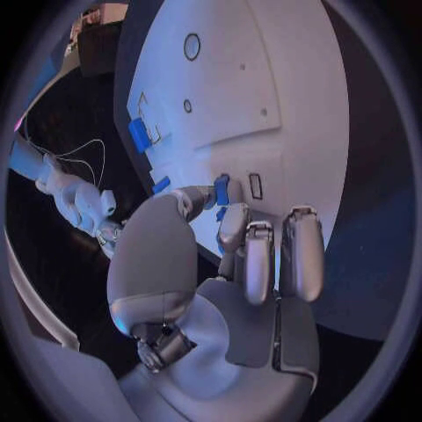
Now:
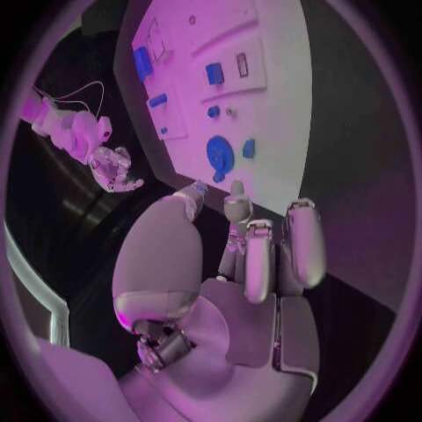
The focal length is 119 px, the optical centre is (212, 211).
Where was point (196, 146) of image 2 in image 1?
[205, 228]
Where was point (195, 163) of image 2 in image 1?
[204, 238]
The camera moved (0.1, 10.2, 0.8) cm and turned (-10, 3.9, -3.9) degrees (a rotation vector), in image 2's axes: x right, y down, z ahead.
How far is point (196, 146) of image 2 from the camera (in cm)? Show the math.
Same point in image 1: (205, 228)
Lens distortion: too large to triangulate
Estimated depth: about 25.9 cm
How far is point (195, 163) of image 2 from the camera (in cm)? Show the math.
Same point in image 1: (204, 238)
Lens distortion: too large to triangulate
Estimated depth: about 30.5 cm
